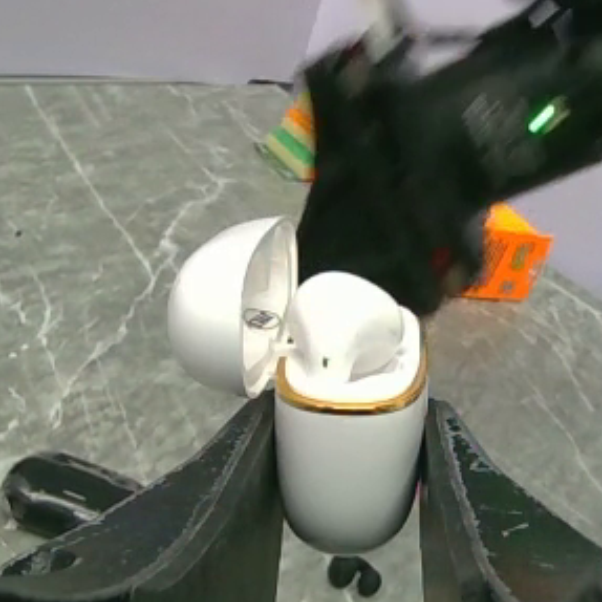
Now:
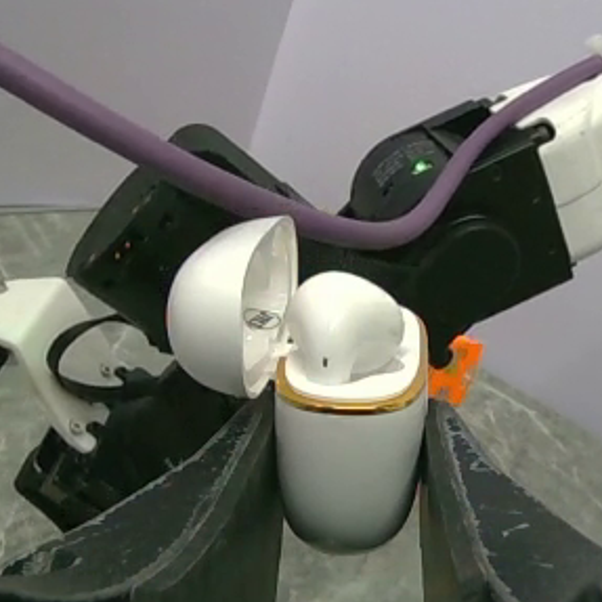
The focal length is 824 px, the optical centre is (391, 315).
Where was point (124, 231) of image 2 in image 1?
moved
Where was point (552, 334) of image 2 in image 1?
out of view
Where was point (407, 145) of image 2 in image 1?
moved
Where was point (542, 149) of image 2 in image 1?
moved
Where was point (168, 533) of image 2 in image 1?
on the gripper
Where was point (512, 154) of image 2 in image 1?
moved
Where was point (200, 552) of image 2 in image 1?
on the gripper
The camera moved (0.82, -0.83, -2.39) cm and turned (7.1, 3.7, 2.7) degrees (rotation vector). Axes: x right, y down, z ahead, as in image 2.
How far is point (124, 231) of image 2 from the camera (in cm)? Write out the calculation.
Match in image 1: it moved, so can't triangulate
Depth ≈ 25.9 cm
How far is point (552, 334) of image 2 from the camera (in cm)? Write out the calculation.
Match in image 1: out of view, so can't triangulate
Depth ≈ 86.2 cm
